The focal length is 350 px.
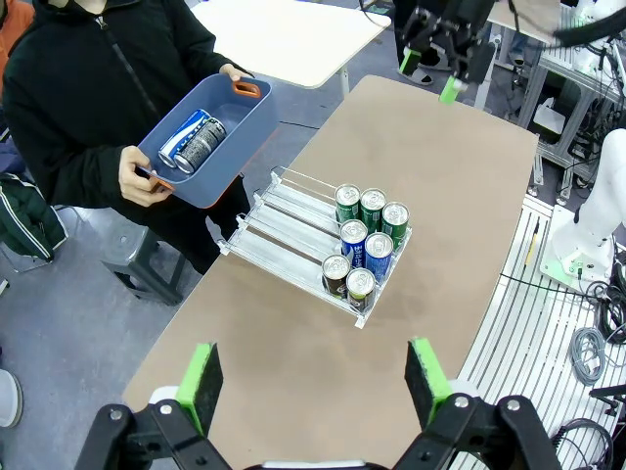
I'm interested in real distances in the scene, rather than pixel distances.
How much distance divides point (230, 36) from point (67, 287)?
180.6 cm

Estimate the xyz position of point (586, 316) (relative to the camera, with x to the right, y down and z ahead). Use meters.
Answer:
(0.748, 0.220, 0.746)

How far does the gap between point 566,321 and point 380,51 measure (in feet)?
8.406

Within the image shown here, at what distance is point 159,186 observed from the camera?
62.6 cm

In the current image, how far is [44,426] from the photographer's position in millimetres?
1418

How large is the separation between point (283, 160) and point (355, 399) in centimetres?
174.4

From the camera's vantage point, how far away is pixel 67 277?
6.304 ft

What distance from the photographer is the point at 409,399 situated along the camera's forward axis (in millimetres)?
618

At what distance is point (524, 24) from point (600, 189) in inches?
43.17

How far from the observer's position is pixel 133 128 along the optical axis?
68.6cm

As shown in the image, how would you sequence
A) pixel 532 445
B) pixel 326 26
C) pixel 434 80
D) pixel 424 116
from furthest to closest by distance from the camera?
1. pixel 434 80
2. pixel 326 26
3. pixel 424 116
4. pixel 532 445

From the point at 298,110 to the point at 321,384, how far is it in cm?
205.1

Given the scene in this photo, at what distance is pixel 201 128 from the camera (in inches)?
26.10

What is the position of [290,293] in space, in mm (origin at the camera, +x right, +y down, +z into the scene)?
(-54, 122, 757)

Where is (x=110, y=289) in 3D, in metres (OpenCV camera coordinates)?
(-1.223, 0.313, 1.843)

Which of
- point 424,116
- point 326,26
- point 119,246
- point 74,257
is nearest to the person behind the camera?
point 424,116

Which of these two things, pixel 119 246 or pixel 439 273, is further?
pixel 119 246

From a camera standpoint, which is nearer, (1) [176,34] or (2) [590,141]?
(1) [176,34]

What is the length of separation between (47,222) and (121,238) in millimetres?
902

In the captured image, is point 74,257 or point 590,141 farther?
point 74,257

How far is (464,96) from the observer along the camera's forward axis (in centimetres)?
224.2

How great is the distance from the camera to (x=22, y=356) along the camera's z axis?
165.3cm

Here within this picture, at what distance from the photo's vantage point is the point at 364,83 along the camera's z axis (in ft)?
3.502
